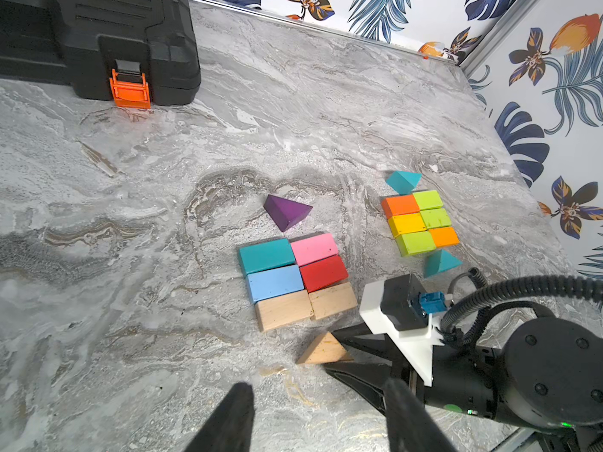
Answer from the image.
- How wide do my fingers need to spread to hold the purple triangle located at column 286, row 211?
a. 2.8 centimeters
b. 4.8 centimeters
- b
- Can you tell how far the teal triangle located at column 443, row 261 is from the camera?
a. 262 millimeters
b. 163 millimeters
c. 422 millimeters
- c
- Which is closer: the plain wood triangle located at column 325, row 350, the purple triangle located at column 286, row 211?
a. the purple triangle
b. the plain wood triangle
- b
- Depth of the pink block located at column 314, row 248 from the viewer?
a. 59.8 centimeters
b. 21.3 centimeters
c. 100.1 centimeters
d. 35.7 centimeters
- d
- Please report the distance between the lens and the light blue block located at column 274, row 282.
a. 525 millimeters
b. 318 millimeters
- b
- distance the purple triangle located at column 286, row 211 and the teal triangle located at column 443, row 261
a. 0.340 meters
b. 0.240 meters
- b
